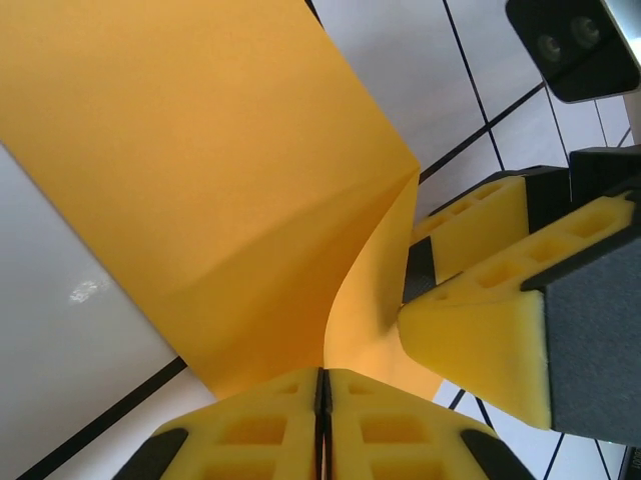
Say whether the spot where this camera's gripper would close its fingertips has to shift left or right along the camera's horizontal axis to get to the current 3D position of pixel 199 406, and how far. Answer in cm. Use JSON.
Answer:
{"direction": "left", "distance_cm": 3.6}

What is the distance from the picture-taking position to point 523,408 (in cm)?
9.1

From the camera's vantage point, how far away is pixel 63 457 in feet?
0.303

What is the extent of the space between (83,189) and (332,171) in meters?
0.084

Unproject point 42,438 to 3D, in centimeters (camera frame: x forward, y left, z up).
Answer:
(9.0, 6.4, -4.5)

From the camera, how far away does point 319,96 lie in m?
0.151

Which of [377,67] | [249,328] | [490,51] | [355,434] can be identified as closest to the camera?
[355,434]

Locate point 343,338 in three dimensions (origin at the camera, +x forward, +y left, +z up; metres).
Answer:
(0.111, -0.007, -0.027)

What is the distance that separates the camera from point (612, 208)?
93mm

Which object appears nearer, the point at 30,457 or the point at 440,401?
the point at 30,457

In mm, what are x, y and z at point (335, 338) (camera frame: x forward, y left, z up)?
(109, -5, -27)

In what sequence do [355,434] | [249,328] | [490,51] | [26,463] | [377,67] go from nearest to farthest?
[355,434], [26,463], [249,328], [377,67], [490,51]

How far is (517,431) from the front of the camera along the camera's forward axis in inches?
8.72

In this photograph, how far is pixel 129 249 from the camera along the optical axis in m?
0.105

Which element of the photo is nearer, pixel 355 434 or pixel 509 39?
pixel 355 434

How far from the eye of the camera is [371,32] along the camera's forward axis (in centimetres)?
17.3

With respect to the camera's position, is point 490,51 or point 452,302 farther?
point 490,51

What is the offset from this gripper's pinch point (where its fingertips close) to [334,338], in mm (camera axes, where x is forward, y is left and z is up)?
(15, -3, 8)

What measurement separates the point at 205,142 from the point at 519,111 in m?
0.222

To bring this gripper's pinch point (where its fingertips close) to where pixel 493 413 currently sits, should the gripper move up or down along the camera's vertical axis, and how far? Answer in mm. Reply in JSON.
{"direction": "down", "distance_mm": 56}

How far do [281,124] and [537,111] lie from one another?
8.67 inches

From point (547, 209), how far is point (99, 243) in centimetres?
14.6

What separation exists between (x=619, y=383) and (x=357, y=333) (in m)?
0.062

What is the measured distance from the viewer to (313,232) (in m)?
0.144

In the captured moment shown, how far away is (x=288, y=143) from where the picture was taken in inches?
5.53

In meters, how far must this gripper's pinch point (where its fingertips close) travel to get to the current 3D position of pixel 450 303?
0.038

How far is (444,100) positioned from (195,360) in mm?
172
